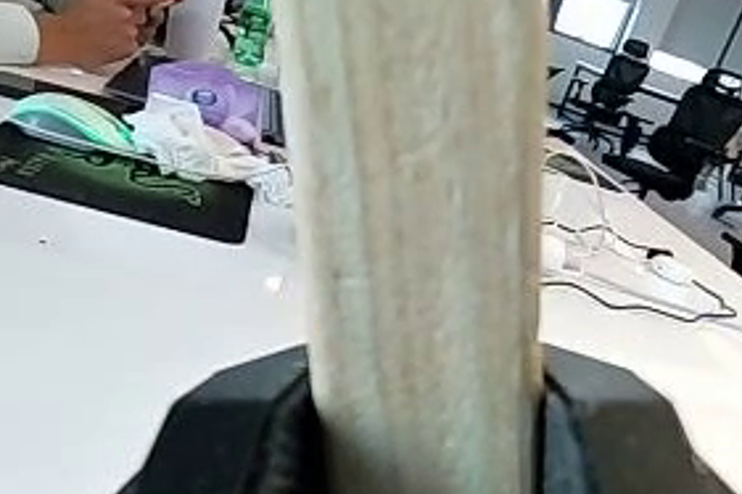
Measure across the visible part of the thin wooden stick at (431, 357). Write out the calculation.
Physical span ~ 2.2 cm
Edges: (313, 367), (537, 350)
Span in pixels = sqrt((537 - 313)**2 + (367 - 350)**2) = 225 px
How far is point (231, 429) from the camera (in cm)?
7.4
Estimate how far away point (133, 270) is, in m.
0.572
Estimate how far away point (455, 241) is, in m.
0.075
